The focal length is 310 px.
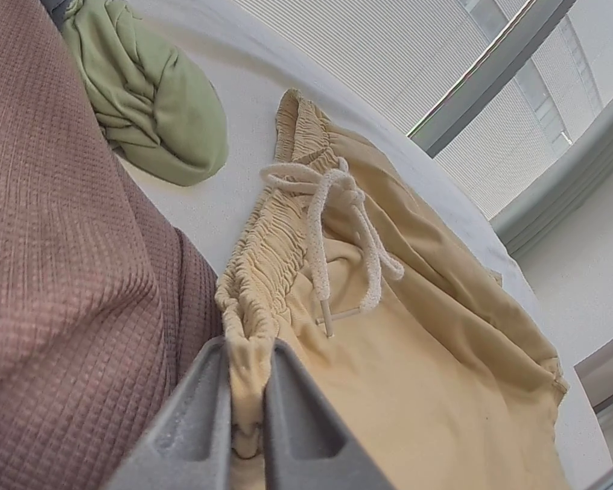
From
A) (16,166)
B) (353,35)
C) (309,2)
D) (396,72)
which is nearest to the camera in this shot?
(16,166)

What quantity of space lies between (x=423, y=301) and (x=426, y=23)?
130.3cm

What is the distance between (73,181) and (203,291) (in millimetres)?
58

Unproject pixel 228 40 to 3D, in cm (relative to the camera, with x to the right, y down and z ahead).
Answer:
(-9.9, -27.9, 35.8)

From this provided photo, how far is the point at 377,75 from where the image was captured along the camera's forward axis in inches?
46.33

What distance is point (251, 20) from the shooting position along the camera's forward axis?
0.659 m

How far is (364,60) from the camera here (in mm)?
1121

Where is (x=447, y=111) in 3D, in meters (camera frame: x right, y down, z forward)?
(0.663, -0.571, 1.300)

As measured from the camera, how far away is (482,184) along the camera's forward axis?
5.159 feet

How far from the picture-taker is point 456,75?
4.057ft

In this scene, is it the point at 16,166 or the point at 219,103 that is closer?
the point at 16,166

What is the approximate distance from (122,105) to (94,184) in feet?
0.224

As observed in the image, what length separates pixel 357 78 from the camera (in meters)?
1.172

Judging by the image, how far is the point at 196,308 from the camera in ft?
0.338

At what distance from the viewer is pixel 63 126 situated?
2.91 inches

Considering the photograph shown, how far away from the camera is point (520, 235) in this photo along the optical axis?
1.736 m

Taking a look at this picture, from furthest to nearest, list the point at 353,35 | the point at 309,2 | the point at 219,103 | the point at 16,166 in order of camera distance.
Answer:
the point at 353,35 > the point at 309,2 > the point at 219,103 > the point at 16,166

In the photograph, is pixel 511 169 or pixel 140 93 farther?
pixel 511 169

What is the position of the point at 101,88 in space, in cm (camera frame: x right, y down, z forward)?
(-9.4, -7.0, 11.1)

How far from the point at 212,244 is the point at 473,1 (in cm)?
150.1

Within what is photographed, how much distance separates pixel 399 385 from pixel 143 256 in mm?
151

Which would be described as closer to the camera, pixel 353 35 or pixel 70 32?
pixel 70 32

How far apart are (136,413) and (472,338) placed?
22.2cm
